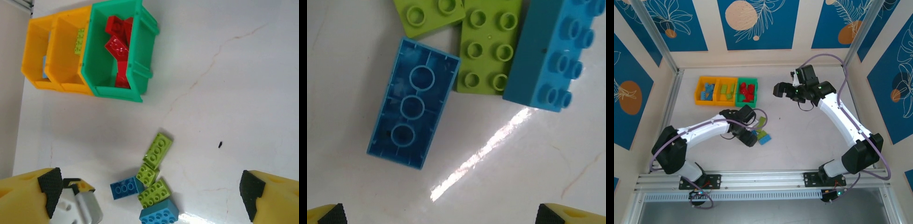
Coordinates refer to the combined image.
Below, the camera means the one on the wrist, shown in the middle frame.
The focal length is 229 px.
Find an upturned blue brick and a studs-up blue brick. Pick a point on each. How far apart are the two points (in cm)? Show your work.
Upturned blue brick: at (413, 102), depth ≈ 12.1 cm
Studs-up blue brick: at (554, 50), depth ≈ 11.1 cm
Difference across the image ≈ 7.4 cm
Depth difference = 12.1 − 11.1 = 1.0 cm
Straight-line distance = √(difference across the image² + depth difference²) = √(7.4² + 1.0²) = 7.5 cm
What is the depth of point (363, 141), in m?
0.144
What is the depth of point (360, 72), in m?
0.134
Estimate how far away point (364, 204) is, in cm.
15.6
